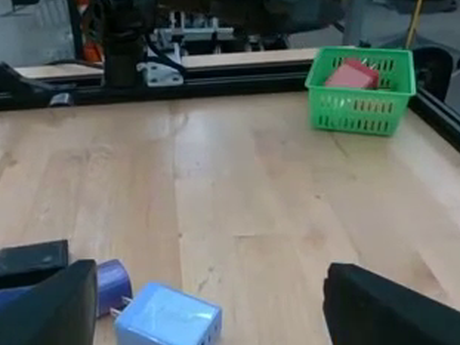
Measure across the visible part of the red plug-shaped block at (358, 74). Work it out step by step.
Real span ~ 5.1 cm
Edges: (333, 74), (377, 74)
Apparent span = 377 - 333 = 44 px
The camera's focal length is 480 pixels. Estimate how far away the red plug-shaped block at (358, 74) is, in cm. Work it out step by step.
Depth = focal length * real span / apparent span = 480 * 5.1 / 44 = 55.6 cm
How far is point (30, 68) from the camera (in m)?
0.776
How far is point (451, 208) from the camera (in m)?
0.420
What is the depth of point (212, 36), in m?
2.175
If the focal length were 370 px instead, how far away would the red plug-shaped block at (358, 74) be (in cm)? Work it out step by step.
Depth = focal length * real span / apparent span = 370 * 5.1 / 44 = 42.9 cm
